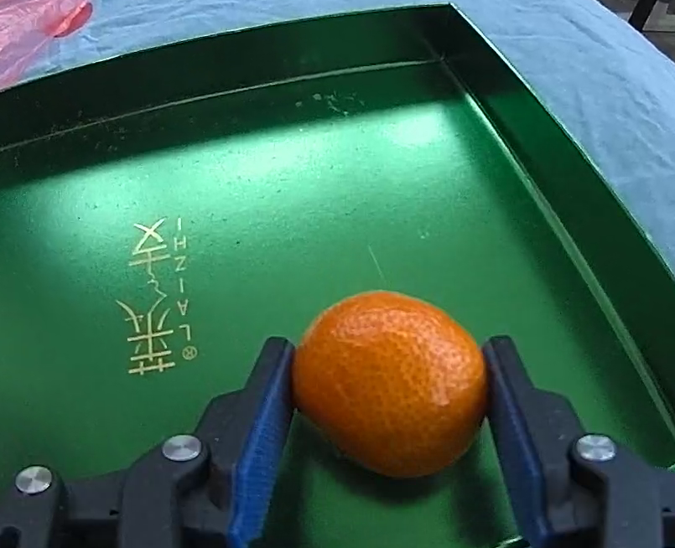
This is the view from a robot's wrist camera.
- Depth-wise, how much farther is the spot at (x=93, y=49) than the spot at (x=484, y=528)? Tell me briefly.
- About 14.6 centimetres further away.
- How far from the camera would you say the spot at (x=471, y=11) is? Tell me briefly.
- The camera is 27.4 centimetres from the spot at (x=471, y=11).
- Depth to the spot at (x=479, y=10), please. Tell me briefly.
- 27.6 centimetres.
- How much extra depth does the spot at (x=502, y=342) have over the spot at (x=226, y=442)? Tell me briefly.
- It's 2.4 centimetres farther away.
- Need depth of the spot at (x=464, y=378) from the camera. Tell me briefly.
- It's 9.8 centimetres away.
